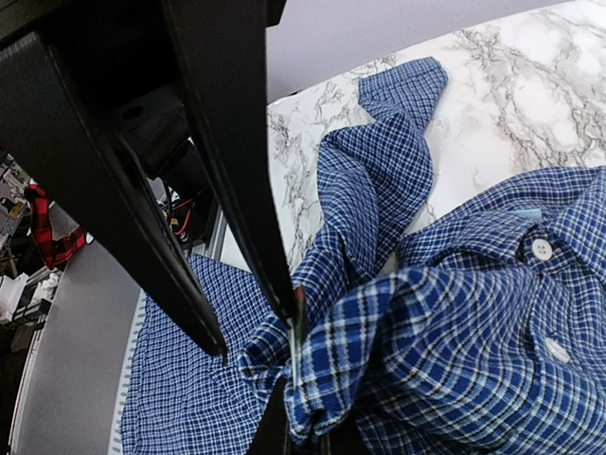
Question: Is point (x=551, y=248) in excess of 2 inches from the lens?
Answer: Yes

Question: Say the depth of point (x=62, y=266). Report lengths in inches.
Answer: 23.8 inches

Question: What's the length of the vector from point (x=140, y=426) to point (x=551, y=248)? Report lengths in inches.
Answer: 14.1 inches

Question: How far off is point (x=140, y=426) from whoever took this picture? Report lengths in inches.
Answer: 9.9 inches

Question: distance from point (x=563, y=370) to point (x=62, y=266)? Report lengths in inches.
Answer: 32.0 inches

Question: Determine the distance from point (x=258, y=265) to point (x=445, y=399). Report lengths in inches.
Answer: 2.2 inches

